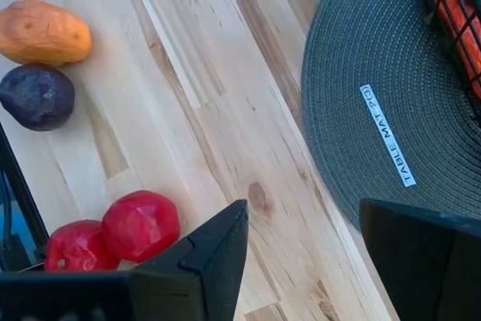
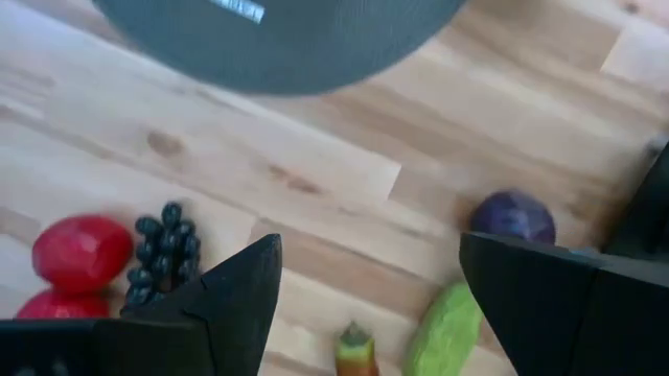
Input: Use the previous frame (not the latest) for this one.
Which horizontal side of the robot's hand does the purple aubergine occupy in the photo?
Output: left
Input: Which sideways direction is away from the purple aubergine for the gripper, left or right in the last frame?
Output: left
